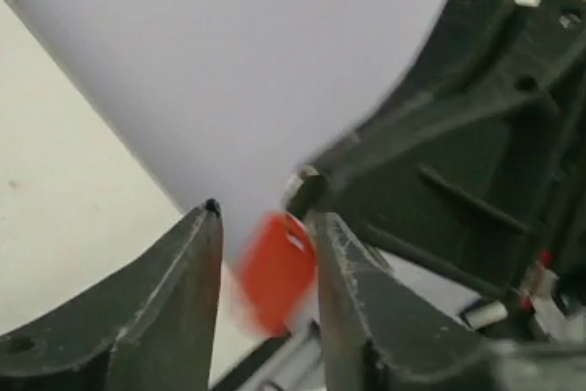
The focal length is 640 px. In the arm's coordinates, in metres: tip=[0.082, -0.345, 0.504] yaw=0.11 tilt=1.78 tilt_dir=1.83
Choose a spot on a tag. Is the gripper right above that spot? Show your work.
Tag: at (278, 265)
Spot straight below the gripper: (247, 242)
Error right in the image ≈ 0.010 m
Error up in the image ≈ -0.001 m
Image right, in the arm's axes = (cos(yaw), sin(yaw)) = (cos(0.11), sin(0.11)) = (0.994, 0.110)
Image up, in the arm's axes = (-sin(yaw), cos(yaw)) = (-0.110, 0.994)
Move = error right · image right + error up · image up = 0.010 · (0.994, 0.110) + (-0.001) · (-0.110, 0.994) = (0.010, 0.000) m
New position = tip + move = (0.082, -0.345) + (0.010, 0.000) = (0.092, -0.345) m
Distance to move = √(0.010² + 0.000²) = 0.010 m
Lined up (within 0.02 m)? 0.010 < 0.02, so yes
